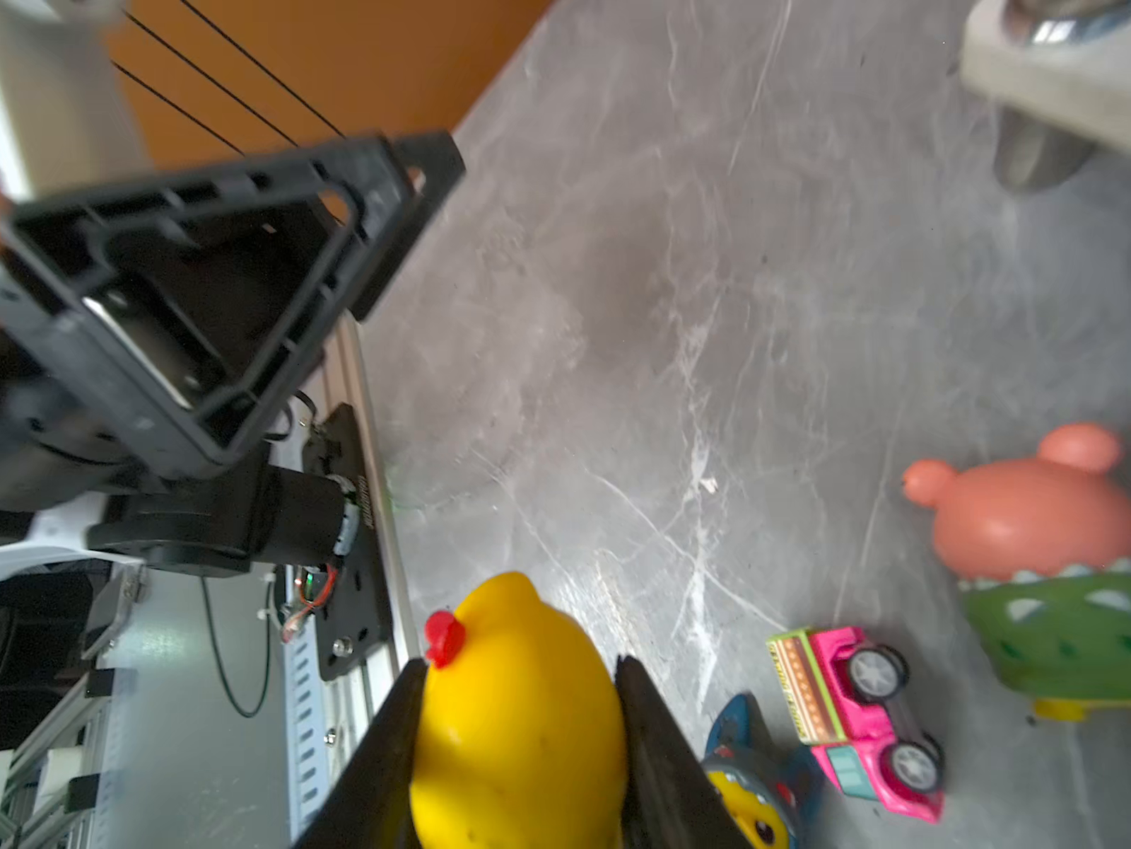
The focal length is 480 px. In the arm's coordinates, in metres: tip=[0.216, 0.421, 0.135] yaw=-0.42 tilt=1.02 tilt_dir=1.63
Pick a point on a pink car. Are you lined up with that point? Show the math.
Pink car: at (851, 719)
Going straight down, the gripper lands at: (713, 647)
Error right in the image ≈ 0.045 m
Error up in the image ≈ -0.016 m
Image right, in the arm's axes = (cos(yaw), sin(yaw)) = (cos(-0.42), sin(-0.42)) = (0.913, -0.408)
Image up, in the arm's axes = (-sin(yaw), cos(yaw)) = (0.408, 0.913)
Move = error right × image right + error up × image up = 0.045 × (0.913, -0.408) + (-0.016) × (0.408, 0.913) = (0.035, -0.033) m
Goal = tip + move = (0.216, 0.421) + (0.035, -0.033) = (0.251, 0.388) m
Length of the move = √(0.035² + (-0.033)²) = 0.048 m
Lined up (within 0.02 m)? 0.048 ≥ 0.02, so no
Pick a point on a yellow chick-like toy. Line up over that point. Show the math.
Yellow chick-like toy: at (522, 734)
Going straight down, the gripper lands at: (713, 647)
Error right in the image ≈ 0.015 m, after correcting for the viewing angle (in raw pixels, the point is left of the landing spot)
Error up in the image ≈ -0.003 m
Image right, in the arm's axes = (cos(yaw), sin(yaw)) = (cos(-0.42), sin(-0.42)) = (0.913, -0.408)
Image up, in the arm's axes = (-sin(yaw), cos(yaw)) = (0.408, 0.913)
Move = error right × image right + error up × image up = 0.015 × (0.913, -0.408) + (-0.003) × (0.408, 0.913) = (0.012, -0.009) m
Goal = tip + move = (0.216, 0.421) + (0.012, -0.009) = (0.228, 0.412) m
Length of the move = √(0.012² + (-0.009)²) = 0.015 m
Lined up before moving (within 0.02 m)? 0.015 < 0.02, so yes
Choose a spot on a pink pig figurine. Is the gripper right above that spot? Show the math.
Pink pig figurine: at (1035, 514)
Going straight down, the gripper lands at: (713, 647)
Error right in the image ≈ 0.098 m
Error up in the image ≈ 0.034 m
Image right, in the arm's axes = (cos(yaw), sin(yaw)) = (cos(-0.42), sin(-0.42)) = (0.913, -0.408)
Image up, in the arm's axes = (-sin(yaw), cos(yaw)) = (0.408, 0.913)
Move = error right × image right + error up × image up = 0.098 × (0.913, -0.408) + 0.034 × (0.408, 0.913) = (0.103, -0.009) m
Goal = tip + move = (0.216, 0.421) + (0.103, -0.009) = (0.319, 0.412) m
Length of the move = √(0.103² + (-0.009)²) = 0.103 m
Lined up (within 0.02 m)? 0.103 ≥ 0.02, so no
